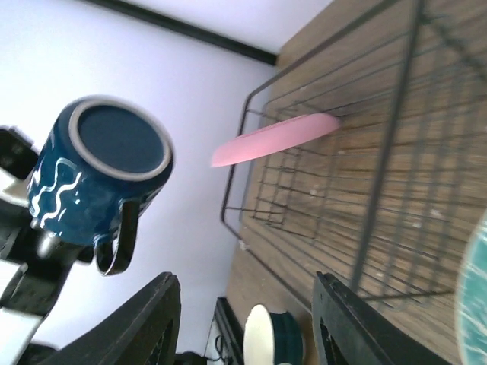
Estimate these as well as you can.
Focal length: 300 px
Operator: Would a gripper starting at the right edge of the image have less or more risk of hitting the dark blue mug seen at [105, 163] than one at the left edge?
Robot: less
Operator: From the camera's perspective, should a hand pushing the dark blue mug sideways toward the gripper start on its right or left side?
Robot: left
